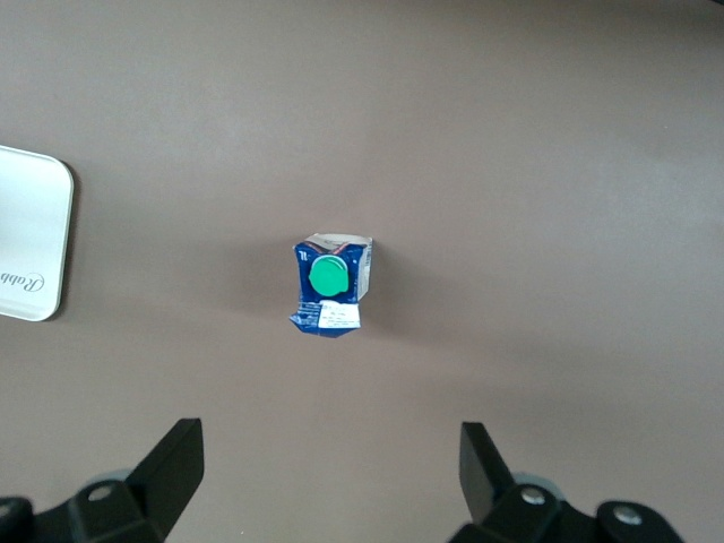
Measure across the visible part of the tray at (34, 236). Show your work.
Physical size ~ 22.0 cm
Opposite edges: (37, 154), (37, 320)
Size in the image = 320 - 154 = 166 px
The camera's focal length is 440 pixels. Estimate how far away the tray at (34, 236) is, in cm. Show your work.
Depth = focal length * physical size / size in the image = 440 * 22.0 / 166 = 58.3 cm
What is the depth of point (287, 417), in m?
0.602
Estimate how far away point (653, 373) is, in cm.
57.1
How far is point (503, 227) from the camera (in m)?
0.551
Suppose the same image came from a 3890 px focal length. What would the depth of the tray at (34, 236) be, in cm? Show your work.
Depth = focal length * physical size / size in the image = 3890 * 22.0 / 166 = 515.5 cm
